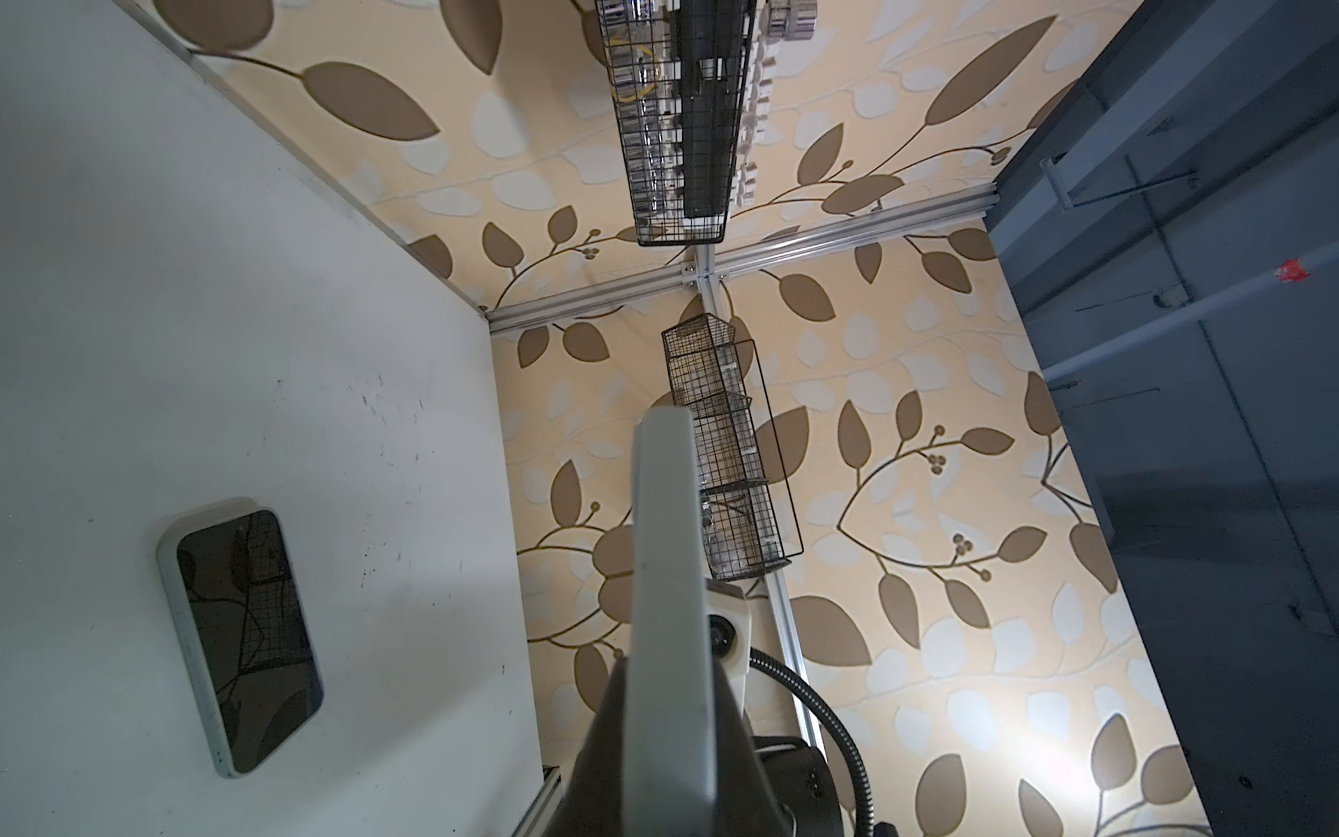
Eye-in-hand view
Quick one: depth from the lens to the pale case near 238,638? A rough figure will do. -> 30 cm
